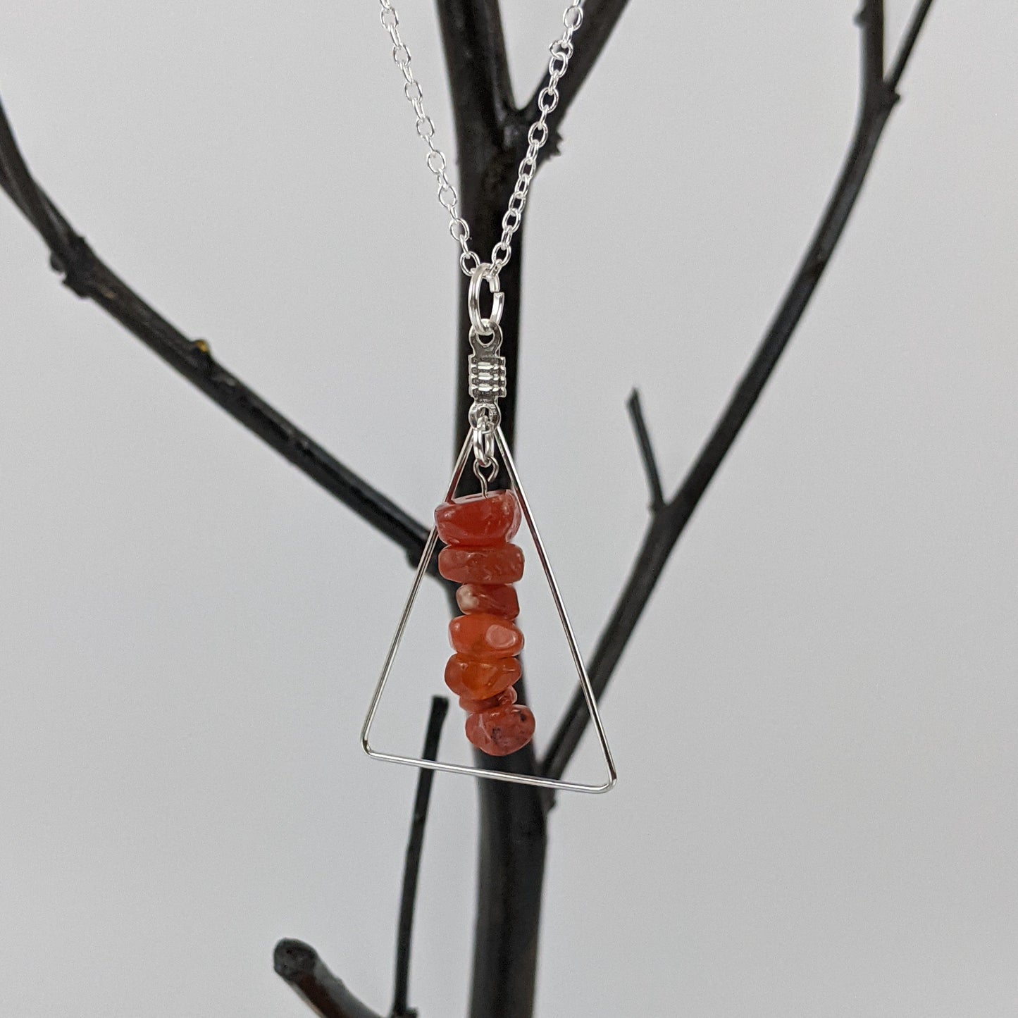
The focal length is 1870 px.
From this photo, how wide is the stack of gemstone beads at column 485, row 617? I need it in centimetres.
0.7 cm
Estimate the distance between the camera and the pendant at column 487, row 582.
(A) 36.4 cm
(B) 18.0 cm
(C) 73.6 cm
(B) 18.0 cm
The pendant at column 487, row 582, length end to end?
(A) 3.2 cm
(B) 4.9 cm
(B) 4.9 cm
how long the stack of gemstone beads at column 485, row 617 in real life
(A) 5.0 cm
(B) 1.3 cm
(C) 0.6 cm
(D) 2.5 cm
(D) 2.5 cm
